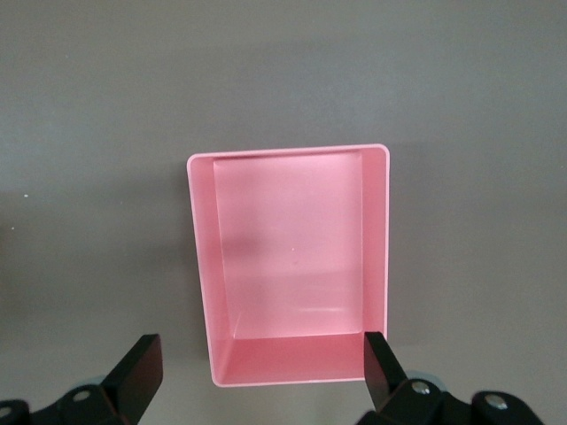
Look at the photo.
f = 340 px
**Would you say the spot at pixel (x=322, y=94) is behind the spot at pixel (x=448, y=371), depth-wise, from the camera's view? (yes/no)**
no

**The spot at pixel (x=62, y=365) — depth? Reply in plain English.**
The depth is 57.9cm.

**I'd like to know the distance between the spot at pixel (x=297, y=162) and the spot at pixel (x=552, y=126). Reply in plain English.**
Looks like 36.8cm.

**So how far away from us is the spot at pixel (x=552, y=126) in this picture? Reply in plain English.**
Somewhere near 48.5cm.

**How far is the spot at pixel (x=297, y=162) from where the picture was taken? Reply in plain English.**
Around 49.8cm.

